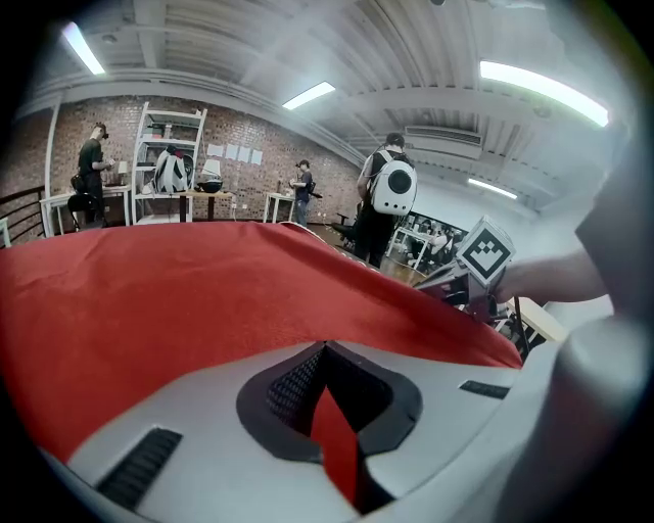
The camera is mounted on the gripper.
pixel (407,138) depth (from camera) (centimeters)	245.7
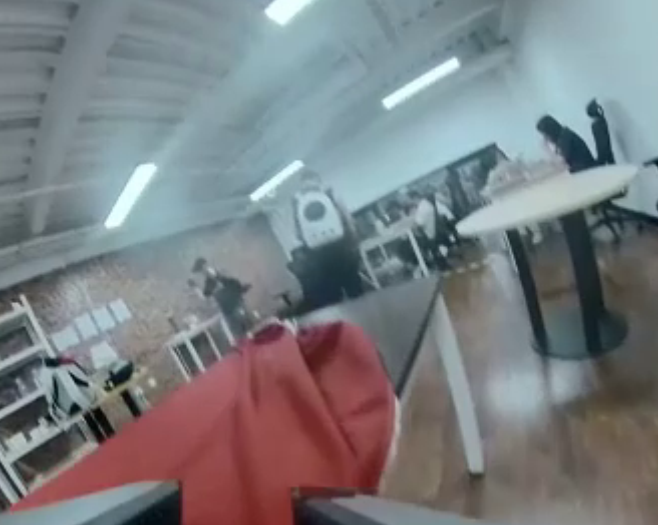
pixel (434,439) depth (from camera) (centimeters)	123.6
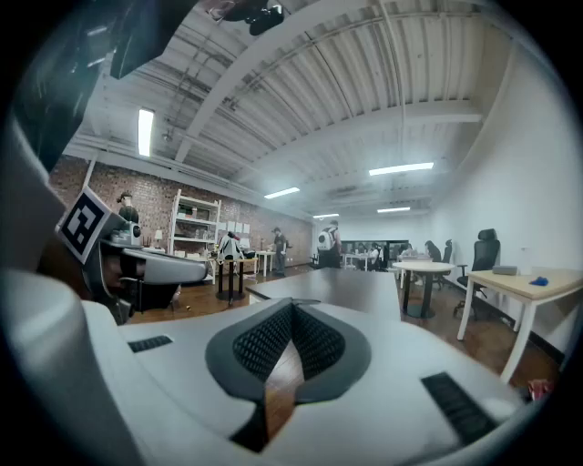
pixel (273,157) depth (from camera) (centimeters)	272.4
